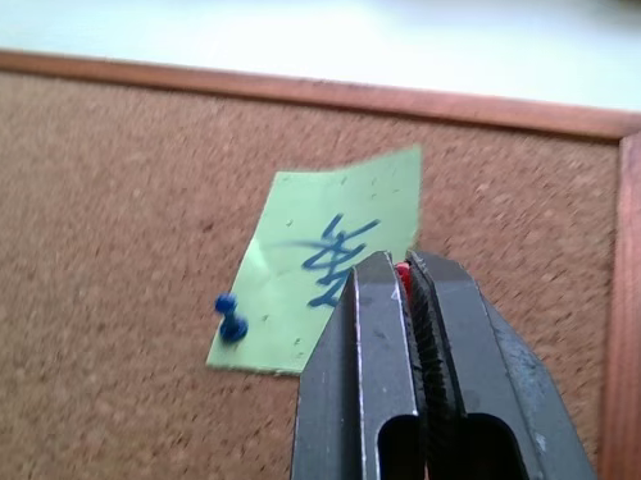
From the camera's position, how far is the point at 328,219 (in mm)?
155

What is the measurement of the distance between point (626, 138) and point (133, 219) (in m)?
0.164

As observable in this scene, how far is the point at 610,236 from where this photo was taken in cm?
13.4

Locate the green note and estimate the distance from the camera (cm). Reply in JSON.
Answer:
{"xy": [326, 261], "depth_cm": 14.2}

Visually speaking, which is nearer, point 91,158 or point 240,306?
point 240,306

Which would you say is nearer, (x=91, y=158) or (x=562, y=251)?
(x=562, y=251)

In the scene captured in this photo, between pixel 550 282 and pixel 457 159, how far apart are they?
0.058 metres

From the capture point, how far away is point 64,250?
0.163 meters

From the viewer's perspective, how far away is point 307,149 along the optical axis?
0.185 meters

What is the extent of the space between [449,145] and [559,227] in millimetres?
51

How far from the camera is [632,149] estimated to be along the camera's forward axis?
0.516 feet

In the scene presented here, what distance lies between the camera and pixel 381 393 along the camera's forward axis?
6.1cm

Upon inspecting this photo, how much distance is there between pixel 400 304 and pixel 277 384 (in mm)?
54

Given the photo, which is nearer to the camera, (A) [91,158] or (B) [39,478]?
(B) [39,478]

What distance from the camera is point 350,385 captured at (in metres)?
0.064

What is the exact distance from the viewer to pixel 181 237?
0.523 feet

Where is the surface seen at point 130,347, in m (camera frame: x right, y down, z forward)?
(-0.049, 0.028, 0.132)

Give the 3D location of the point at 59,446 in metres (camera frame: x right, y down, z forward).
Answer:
(-0.058, 0.046, 0.114)

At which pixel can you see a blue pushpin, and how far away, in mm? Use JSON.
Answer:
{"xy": [232, 321], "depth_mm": 127}

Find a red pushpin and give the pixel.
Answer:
[400,273]
